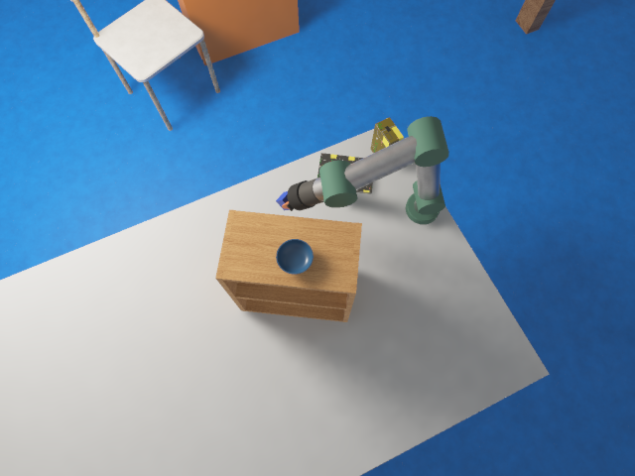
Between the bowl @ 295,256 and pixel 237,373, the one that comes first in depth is the bowl @ 295,256.
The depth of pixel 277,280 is 1.2 metres.
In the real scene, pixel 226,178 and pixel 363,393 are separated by 1.6 metres, point to point.
